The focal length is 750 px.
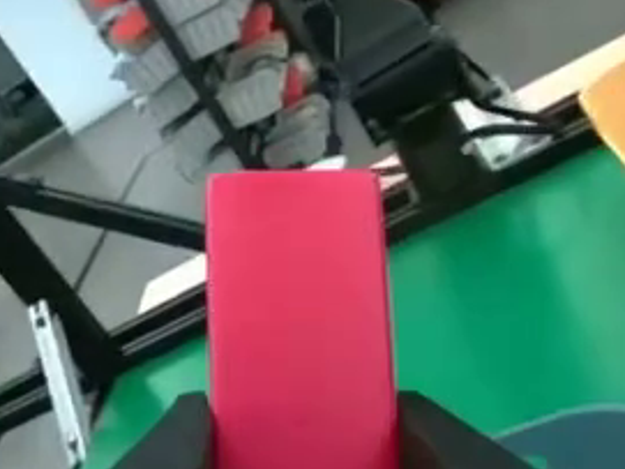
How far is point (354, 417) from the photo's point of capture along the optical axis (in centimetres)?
9.4

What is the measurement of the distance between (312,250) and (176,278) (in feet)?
2.329

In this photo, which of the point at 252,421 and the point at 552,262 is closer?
the point at 252,421

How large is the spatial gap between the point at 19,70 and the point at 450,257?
537.6 cm

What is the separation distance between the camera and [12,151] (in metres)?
5.405

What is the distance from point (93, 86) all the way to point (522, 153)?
520.0 cm

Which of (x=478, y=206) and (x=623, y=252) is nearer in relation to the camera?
(x=623, y=252)

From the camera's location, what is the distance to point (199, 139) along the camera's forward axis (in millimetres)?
2631

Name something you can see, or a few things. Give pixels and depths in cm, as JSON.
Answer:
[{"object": "red block", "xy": [298, 410], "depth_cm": 9.3}]

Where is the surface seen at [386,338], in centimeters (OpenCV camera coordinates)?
(0.9, 1.3, 9.7)

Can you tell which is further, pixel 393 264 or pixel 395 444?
pixel 393 264

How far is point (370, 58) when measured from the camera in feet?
1.935

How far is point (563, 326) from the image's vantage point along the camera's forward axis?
1.482 ft

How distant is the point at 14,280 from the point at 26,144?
5.234 m

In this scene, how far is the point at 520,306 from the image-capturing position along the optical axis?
0.486 m

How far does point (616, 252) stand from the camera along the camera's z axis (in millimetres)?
482

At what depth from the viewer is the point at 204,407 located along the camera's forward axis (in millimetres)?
97

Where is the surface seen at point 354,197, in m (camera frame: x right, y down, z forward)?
(0.005, -0.005, 0.101)
